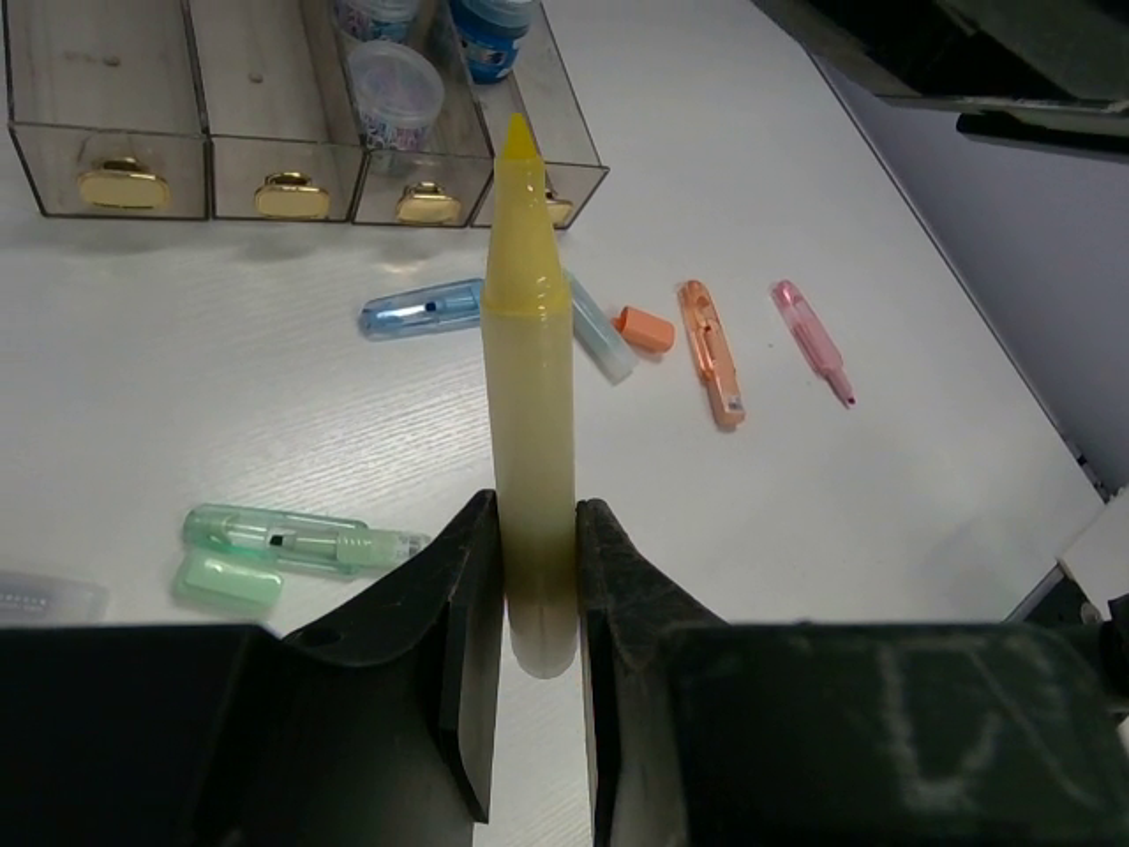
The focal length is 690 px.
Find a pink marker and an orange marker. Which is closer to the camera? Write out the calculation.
Pink marker: pixel (812, 339), depth ≈ 56.0 cm
Orange marker: pixel (711, 350), depth ≈ 50.5 cm
Compare the depths: 50.5 < 56.0
Closer: orange marker
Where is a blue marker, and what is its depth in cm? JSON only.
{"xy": [420, 313], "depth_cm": 41.7}
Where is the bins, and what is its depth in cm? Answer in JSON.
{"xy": [97, 89], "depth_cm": 39.0}
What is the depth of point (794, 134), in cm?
68.3
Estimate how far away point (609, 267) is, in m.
0.51
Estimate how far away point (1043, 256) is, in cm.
69.5
